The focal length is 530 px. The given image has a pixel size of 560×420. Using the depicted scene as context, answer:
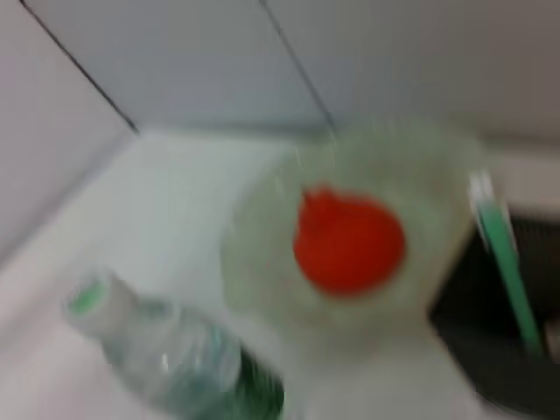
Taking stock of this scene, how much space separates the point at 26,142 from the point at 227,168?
325 millimetres

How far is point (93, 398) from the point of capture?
0.468m

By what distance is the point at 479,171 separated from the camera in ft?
1.331

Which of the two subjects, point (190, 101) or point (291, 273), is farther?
point (190, 101)

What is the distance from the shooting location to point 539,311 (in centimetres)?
30.3

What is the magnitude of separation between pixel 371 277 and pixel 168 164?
44.4cm

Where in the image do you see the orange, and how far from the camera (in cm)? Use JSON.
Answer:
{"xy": [348, 240], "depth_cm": 37.8}

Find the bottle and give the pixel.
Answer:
(166, 358)

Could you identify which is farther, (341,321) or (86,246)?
(86,246)

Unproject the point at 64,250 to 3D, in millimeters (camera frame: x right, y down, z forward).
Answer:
(-294, 52, 709)

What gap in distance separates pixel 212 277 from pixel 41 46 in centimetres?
48.0

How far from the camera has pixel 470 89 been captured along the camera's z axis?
41.7cm

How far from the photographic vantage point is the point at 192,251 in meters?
0.563

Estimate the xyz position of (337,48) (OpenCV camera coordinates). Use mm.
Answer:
(45, -142, 465)

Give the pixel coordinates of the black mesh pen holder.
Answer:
(491, 351)

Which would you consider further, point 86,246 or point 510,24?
point 86,246

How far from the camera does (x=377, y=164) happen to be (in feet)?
1.548

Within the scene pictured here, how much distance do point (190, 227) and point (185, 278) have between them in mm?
82

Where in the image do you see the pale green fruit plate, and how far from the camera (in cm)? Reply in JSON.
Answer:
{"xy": [262, 227], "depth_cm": 48.5}

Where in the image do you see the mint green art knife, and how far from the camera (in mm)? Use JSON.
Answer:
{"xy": [507, 271], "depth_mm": 262}

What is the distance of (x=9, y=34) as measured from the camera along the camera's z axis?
0.733m

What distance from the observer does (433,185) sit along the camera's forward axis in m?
0.431
